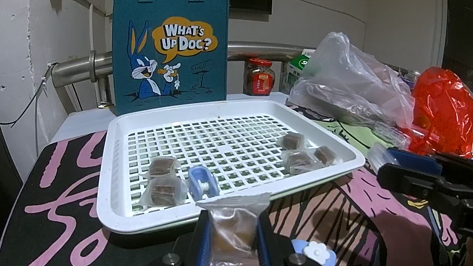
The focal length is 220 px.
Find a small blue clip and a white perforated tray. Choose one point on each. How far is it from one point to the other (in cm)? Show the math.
Small blue clip: at (201, 181), depth ≈ 22.1 cm
White perforated tray: at (233, 137), depth ≈ 34.4 cm
Offset across the image ≈ 6.4 cm
Depth offset = 34.4 - 22.1 = 12.3 cm
Straight-line distance = sqrt(offset across the image^2 + depth offset^2) = sqrt(6.4^2 + 12.3^2) = 13.9 cm
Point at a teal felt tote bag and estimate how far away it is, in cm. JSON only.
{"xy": [169, 30], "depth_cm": 41.0}
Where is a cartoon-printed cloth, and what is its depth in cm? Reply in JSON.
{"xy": [54, 245], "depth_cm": 15.4}
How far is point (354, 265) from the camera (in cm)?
16.6
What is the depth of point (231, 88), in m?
1.79
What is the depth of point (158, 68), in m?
0.44
